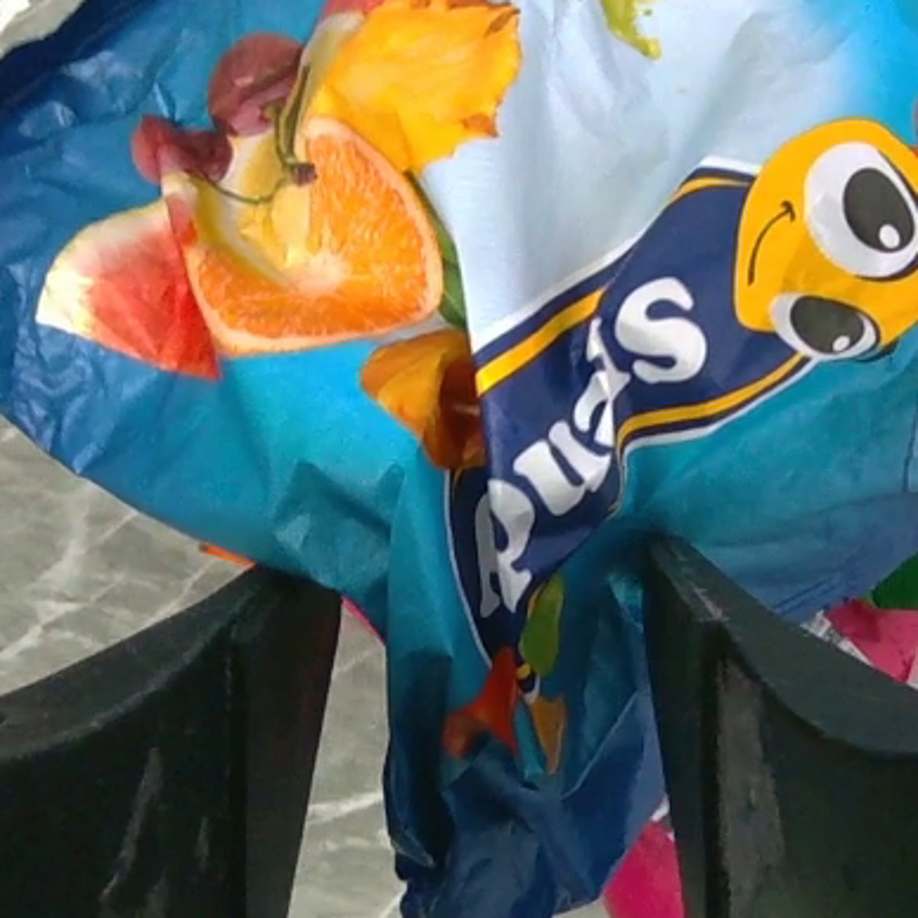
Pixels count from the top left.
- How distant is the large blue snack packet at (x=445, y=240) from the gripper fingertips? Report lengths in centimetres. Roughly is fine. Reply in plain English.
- The gap from the gripper tips to the large blue snack packet at (x=445, y=240) is around 5 centimetres.
